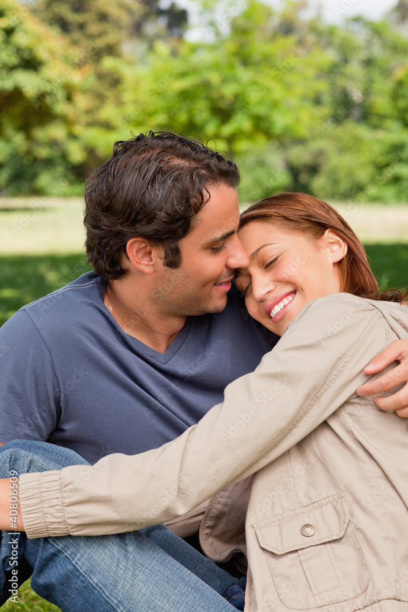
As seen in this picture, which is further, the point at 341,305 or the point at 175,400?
the point at 175,400

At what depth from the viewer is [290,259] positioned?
236 centimetres

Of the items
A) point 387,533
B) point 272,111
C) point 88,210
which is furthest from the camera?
point 272,111

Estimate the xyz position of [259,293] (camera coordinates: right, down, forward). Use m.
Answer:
(0.22, -0.05, 2.41)

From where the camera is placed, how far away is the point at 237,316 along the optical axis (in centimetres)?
271

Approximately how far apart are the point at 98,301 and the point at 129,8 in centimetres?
4740

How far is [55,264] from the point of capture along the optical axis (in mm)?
11250

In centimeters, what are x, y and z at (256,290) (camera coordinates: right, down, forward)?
(21, -6, 241)

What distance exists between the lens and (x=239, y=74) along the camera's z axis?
18219 mm

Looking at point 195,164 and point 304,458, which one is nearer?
point 304,458

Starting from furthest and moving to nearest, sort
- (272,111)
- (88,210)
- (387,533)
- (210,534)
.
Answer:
(272,111), (88,210), (210,534), (387,533)

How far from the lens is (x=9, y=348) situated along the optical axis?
2.21 m

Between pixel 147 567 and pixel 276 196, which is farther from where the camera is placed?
pixel 276 196

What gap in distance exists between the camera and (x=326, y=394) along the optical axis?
69.1 inches

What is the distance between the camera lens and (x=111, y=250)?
2500 millimetres

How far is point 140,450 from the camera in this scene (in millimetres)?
2361

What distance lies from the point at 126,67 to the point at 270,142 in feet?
40.7

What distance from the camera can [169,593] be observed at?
1729 mm

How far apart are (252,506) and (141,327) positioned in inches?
38.0

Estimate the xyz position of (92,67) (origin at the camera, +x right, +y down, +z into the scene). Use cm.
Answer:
(-535, -1141, 2883)

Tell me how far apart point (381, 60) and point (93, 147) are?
16.0m

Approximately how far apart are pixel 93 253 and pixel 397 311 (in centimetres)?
131

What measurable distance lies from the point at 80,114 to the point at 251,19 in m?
13.0
